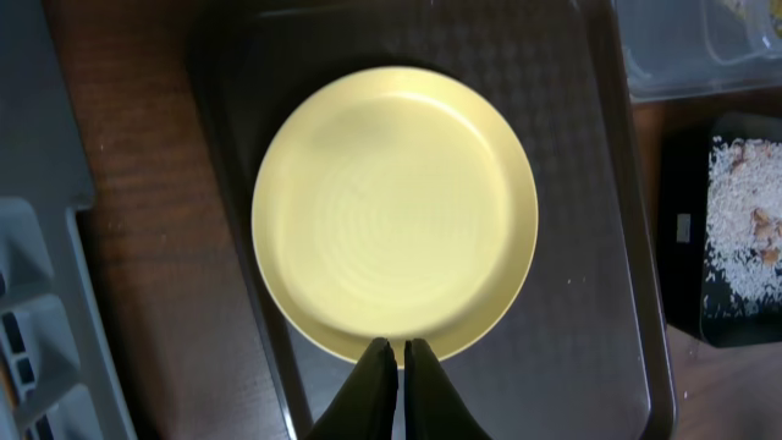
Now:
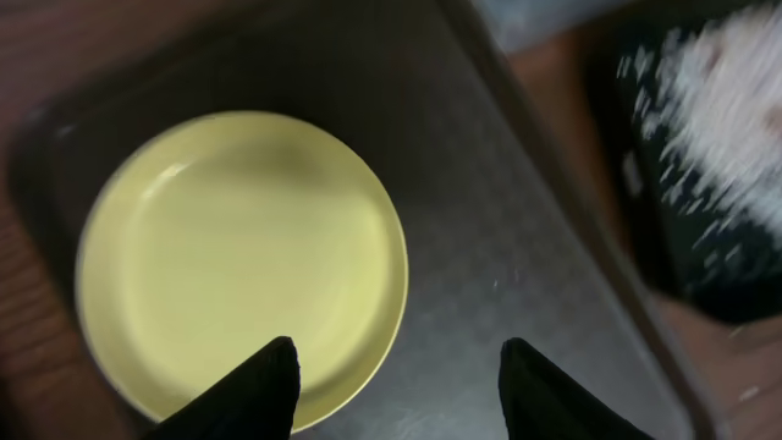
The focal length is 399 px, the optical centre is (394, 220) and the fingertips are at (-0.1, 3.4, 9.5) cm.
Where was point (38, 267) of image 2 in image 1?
[195, 147]
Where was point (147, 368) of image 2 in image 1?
[285, 284]
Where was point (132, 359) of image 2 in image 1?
[275, 273]
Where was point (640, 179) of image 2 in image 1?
[689, 235]
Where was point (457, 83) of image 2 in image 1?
[589, 113]
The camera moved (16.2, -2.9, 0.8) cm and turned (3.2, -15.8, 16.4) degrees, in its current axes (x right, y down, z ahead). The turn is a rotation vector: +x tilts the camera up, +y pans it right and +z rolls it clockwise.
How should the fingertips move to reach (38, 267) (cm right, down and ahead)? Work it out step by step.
Match in image 1: (195, 147)
Lens distortion: small
With the camera's turn undone = (195, 147) rotated by (-3.2, 15.8, -16.4) degrees = (310, 214)
Disparity in x = 310 − 38 = 272 px
Pixels from centre = 310 − 394 = -84 px
Depth = (focal length × move right − pixels from centre × move ahead) ÷ disparity = (399 × 16.2 − (-84) × 0.8) ÷ 272 = (6463.8 − (-67.2)) ÷ 272 = 6531 ÷ 272 = 24.0 cm
Right of the camera ≈ -21.7 cm
Down from the camera ≈ 2.8 cm
Offset = (right, down, depth) − fingertips = (-21.7, 2.8, 24.0) − (-0.1, 3.4, 9.5) = (-21.6, -0.6, 14.5) cm
Would the fingertips close on that exact spot? no
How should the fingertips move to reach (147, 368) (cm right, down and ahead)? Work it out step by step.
Match in image 1: (285, 284)
Lens distortion: small
With the camera's turn undone = (285, 284) rotated by (-3.2, 15.8, -16.4) degrees = (421, 317)
Disparity in x = 421 − 147 = 274 px
Pixels from centre = 421 − 394 = 27 px
Depth = (focal length × move right − pixels from centre × move ahead) ÷ disparity = (399 × 16.2 − 27 × 0.8) ÷ 274 = (6463.8 − 21.6) ÷ 274 = 6442.2 ÷ 274 = 23.5 cm
Right of the camera ≈ -14.8 cm
Down from the camera ≈ 8.8 cm
Offset = (right, down, depth) − fingertips = (-14.8, 8.8, 23.5) − (-0.1, 3.4, 9.5) = (-14.7, 5.4, 14.0) cm
Would the fingertips close on that exact spot? no
